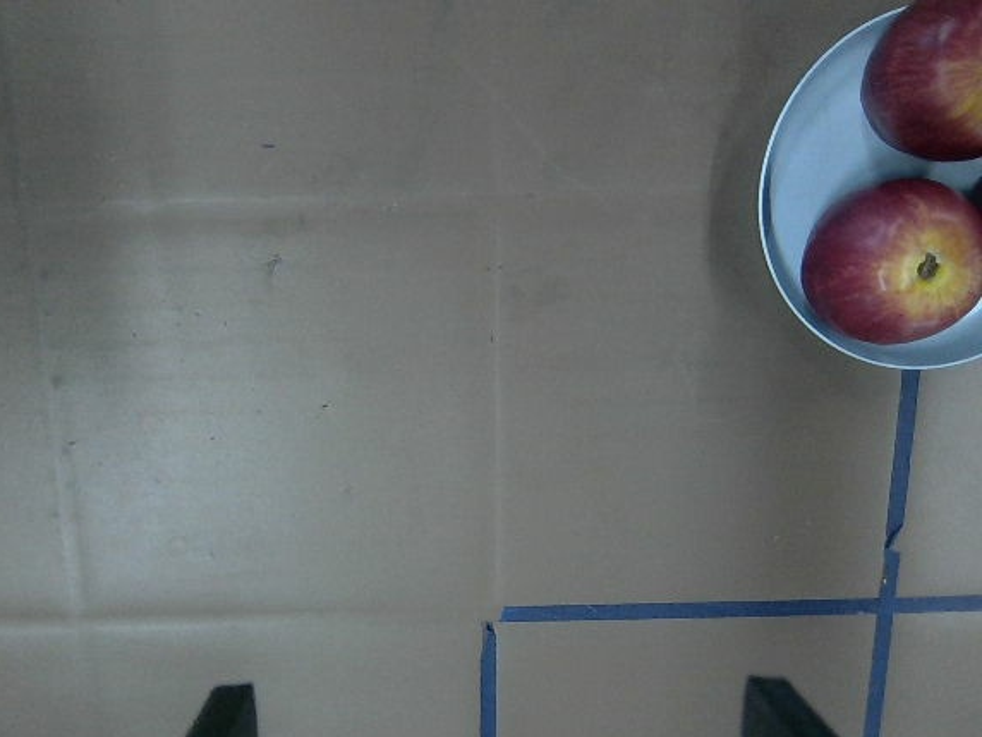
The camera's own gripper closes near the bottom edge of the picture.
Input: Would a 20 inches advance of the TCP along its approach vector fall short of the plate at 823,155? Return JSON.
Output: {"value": false}
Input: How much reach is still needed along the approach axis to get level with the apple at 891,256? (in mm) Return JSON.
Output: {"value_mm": 213}
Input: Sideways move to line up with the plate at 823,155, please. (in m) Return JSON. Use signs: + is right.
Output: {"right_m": 0.189}
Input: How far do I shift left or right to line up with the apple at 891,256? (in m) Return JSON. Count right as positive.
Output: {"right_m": 0.196}
